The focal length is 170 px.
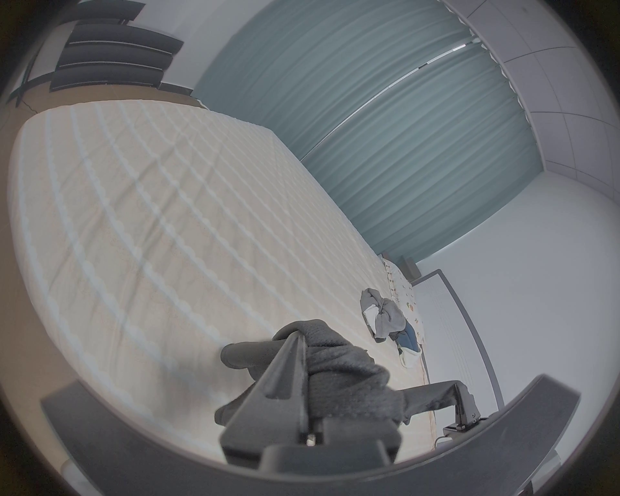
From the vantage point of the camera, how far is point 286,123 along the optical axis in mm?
1363

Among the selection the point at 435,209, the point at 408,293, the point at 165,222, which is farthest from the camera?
the point at 435,209

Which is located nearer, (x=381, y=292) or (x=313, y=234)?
(x=313, y=234)

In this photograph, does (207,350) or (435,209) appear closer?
(207,350)

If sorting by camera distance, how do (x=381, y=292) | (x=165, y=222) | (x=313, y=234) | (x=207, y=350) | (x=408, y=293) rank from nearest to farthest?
(x=207, y=350), (x=165, y=222), (x=313, y=234), (x=381, y=292), (x=408, y=293)

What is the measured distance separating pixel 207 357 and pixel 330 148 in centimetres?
166.0

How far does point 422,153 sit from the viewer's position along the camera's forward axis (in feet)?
4.061

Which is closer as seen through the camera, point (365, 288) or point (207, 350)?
point (207, 350)

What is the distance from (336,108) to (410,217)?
4.155 ft

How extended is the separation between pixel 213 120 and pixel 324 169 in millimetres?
1128

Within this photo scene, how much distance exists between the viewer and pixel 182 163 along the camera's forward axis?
32.7 centimetres

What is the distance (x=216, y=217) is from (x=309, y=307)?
0.314 meters

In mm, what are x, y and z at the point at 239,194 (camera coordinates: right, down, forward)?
(-198, -150, 445)

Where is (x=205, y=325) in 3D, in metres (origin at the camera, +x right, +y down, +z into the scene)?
(-0.156, 0.117, 0.214)

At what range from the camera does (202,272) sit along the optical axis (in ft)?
0.839

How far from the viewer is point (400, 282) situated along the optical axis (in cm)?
123.0

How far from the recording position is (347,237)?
3.439 feet

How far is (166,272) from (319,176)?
1567mm

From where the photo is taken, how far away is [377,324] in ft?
1.912

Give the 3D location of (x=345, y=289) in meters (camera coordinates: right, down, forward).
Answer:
(0.140, 0.163, 0.630)

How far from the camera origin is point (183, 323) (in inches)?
7.50

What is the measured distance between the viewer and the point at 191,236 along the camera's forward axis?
27.2cm

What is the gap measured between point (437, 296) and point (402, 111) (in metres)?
1.673
